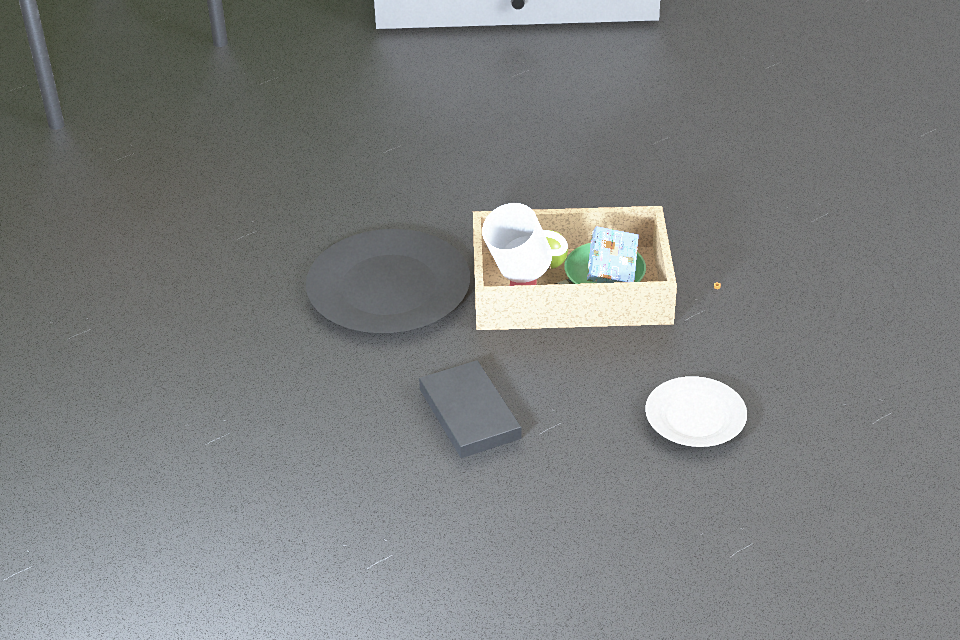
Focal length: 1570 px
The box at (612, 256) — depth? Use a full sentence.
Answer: The estimated depth of the box at (612, 256) from the camera is 2.41m.
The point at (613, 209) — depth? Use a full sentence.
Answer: The estimated depth of the point at (613, 209) from the camera is 2.49m.
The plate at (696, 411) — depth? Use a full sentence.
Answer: The estimated depth of the plate at (696, 411) from the camera is 2.24m.
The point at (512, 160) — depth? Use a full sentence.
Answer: The estimated depth of the point at (512, 160) from the camera is 2.73m.
